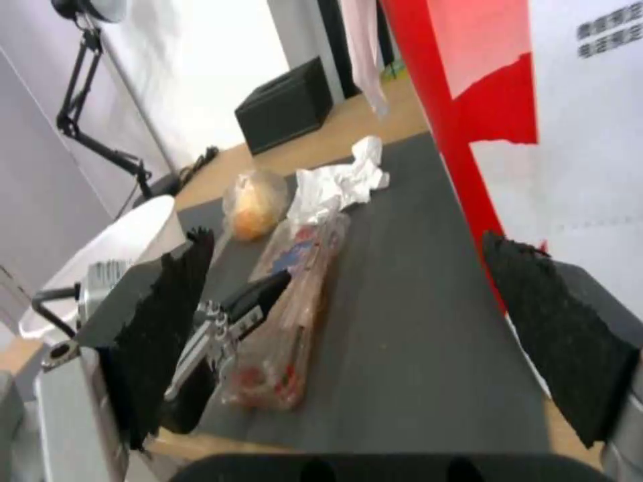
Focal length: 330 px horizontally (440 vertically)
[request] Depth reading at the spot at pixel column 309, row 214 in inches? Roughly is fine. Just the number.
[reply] 19
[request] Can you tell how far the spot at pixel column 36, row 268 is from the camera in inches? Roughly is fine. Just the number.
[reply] 41
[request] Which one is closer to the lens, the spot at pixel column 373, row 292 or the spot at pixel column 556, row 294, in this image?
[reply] spot at pixel column 556, row 294
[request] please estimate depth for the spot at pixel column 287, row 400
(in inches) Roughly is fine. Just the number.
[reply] 11
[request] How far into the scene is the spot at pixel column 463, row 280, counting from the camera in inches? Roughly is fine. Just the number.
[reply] 12
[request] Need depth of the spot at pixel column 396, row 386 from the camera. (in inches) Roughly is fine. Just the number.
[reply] 10
